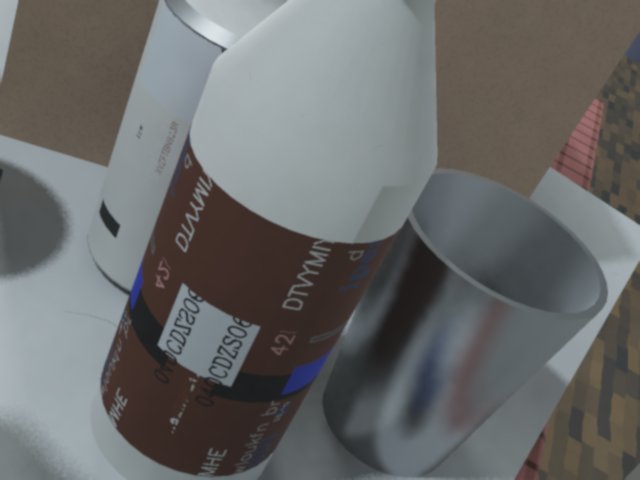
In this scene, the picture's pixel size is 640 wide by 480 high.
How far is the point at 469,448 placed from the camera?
1.162 ft

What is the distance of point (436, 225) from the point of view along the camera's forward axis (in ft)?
1.083

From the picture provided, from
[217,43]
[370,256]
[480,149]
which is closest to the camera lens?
[370,256]

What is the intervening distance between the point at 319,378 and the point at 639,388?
1896 millimetres

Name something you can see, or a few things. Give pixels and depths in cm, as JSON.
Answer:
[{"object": "cup", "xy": [453, 328], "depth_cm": 27.3}]

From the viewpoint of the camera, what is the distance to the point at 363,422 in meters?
0.314

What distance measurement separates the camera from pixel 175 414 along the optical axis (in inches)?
10.07

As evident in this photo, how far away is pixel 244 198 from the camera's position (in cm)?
21.4

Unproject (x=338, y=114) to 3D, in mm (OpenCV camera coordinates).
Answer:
(4, -30, 203)

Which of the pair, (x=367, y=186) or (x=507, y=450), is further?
(x=507, y=450)

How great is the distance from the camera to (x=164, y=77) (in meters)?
0.295

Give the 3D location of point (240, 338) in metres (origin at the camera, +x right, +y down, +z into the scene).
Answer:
(-0.022, 0.028, 0.236)

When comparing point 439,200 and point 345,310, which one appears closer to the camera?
point 345,310

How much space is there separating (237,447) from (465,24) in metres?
0.215

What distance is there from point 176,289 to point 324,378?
131mm

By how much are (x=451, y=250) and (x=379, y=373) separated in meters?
0.066

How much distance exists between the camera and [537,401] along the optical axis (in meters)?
0.399

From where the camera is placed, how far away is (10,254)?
33.7 cm
